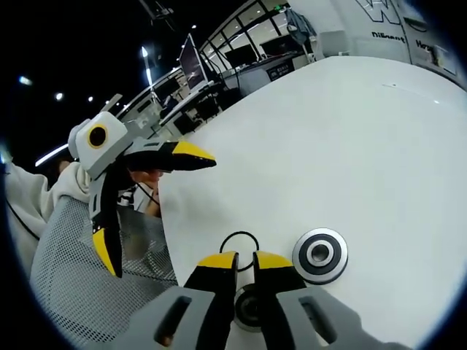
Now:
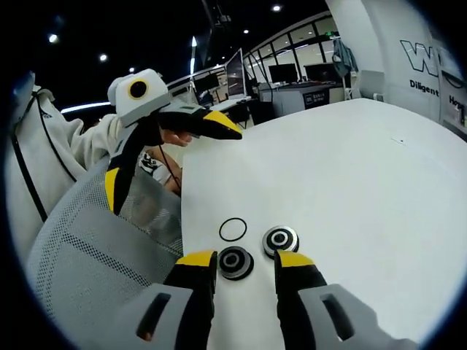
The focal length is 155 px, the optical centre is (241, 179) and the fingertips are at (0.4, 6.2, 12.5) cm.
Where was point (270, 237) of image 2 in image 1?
[304, 252]
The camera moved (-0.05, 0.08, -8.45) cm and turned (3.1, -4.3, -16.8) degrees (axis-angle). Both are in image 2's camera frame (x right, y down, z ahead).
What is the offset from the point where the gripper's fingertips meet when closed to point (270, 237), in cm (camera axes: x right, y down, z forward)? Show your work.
Match in image 1: (304, 252)
Lens distortion: too large to triangulate
Depth by eye ≈ 17.3 cm
Right of the camera ≈ 3.4 cm
Down from the camera ≈ 6.8 cm
Offset = (right, down, depth) − fingertips = (3.4, 6.8, 17.3) − (0.4, 6.2, 12.5) = (3.0, 0.6, 4.8) cm
Would the fingertips close on that exact spot? no
